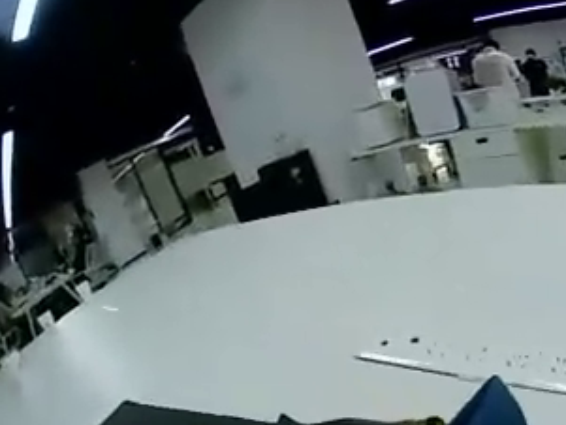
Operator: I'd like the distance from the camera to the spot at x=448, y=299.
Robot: 0.43m
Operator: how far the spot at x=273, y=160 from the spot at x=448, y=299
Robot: 2.62m
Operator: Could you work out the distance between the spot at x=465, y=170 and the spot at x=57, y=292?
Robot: 4.44m
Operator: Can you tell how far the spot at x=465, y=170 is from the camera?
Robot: 2.07m
